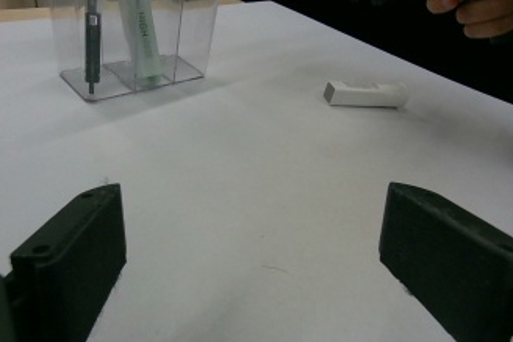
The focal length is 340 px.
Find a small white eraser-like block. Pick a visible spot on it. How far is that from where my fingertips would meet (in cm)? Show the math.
Where the fingertips would meet: at (255, 200), depth ≈ 11.4 cm
Small white eraser-like block: at (347, 94), depth ≈ 34.4 cm
Forward = object depth − fingertip depth = 34.4 − 11.4 = 23.0 cm
Right of the fingertips ≈ 11.3 cm
Down from the fingertips ≈ -9.3 cm
Distance = √(forward² + right² + down²) = √(23.0² + 11.3² + (-9.3)²) = 27.3 cm
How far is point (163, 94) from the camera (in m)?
0.30
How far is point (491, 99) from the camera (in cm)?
45.5
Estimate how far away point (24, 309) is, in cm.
6.1
